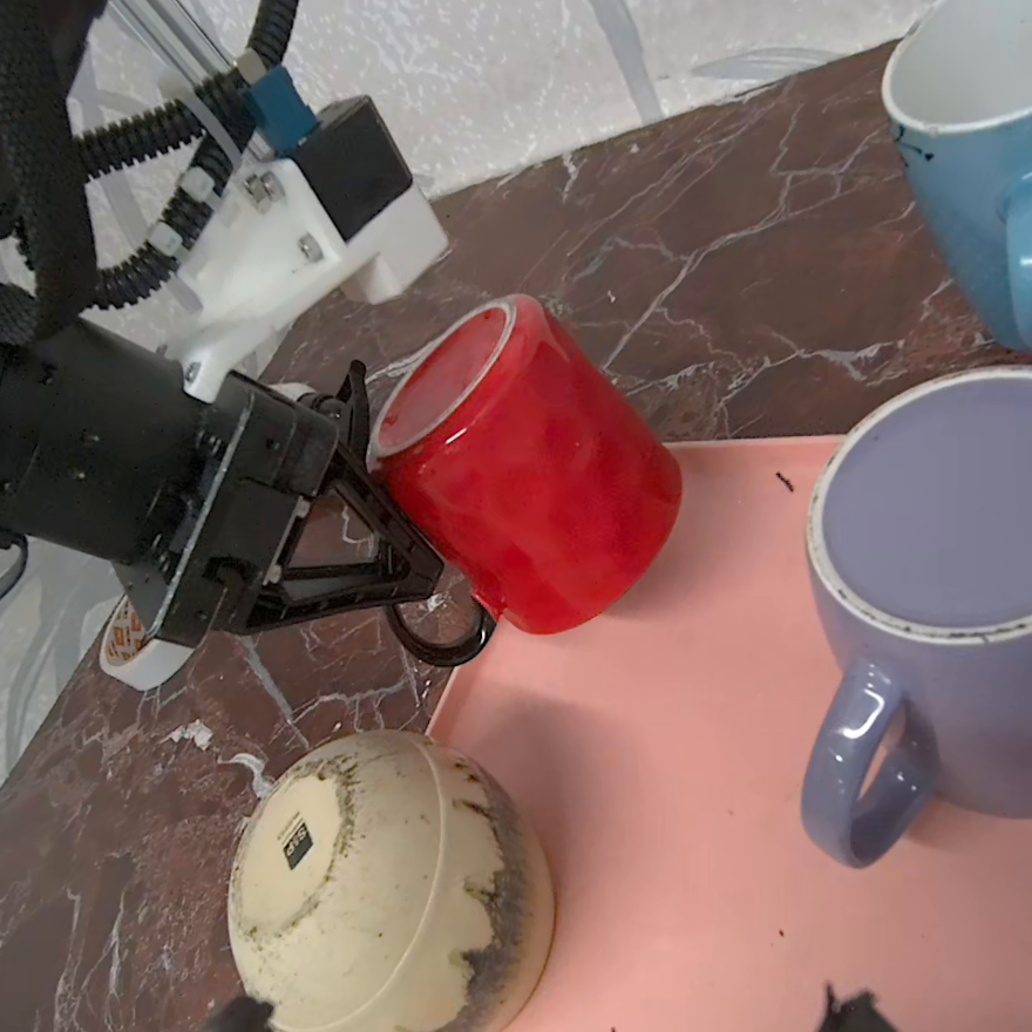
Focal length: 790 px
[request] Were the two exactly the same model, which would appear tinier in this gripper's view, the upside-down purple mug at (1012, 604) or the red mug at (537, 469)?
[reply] the red mug
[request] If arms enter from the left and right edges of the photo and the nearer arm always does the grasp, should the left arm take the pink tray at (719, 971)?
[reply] no
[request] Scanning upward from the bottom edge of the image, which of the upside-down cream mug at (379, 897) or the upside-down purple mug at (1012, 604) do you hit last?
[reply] the upside-down purple mug
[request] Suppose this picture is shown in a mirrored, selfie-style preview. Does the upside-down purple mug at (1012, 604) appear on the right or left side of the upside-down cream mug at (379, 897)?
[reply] left
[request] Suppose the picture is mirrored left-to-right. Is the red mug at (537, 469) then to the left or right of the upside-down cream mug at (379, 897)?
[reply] left
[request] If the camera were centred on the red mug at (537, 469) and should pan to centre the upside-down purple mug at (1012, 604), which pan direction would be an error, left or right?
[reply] left
